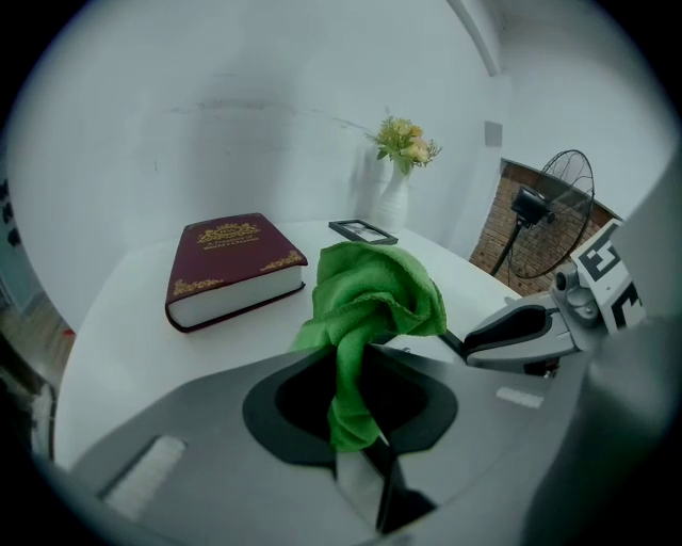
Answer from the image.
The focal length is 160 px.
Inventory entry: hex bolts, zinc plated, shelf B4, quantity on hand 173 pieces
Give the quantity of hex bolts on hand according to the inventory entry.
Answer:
173 pieces
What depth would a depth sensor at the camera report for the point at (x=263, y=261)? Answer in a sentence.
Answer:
By my estimate, the point at (x=263, y=261) is 6.6 inches from the camera.
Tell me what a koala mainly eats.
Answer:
A koala mainly eats eucalyptus leaves.
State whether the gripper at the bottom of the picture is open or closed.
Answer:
Closed on a cloth
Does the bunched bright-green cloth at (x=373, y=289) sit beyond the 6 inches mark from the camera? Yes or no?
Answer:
no
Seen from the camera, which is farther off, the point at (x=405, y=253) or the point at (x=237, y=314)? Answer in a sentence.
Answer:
Comparing how far the point at (x=405, y=253) and the point at (x=237, y=314) are from the camera, the farther is the point at (x=237, y=314).
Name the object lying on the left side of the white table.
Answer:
A thick dark red book
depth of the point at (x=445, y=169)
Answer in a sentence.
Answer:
Looking through the camera, the point at (x=445, y=169) is about 27.8 inches away.
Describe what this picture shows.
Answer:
A gripper holds a bunched green cloth over a white table with a dark red book, a black frame and a white vase of flowers, while a second gripper and a black fan are visible on the right.
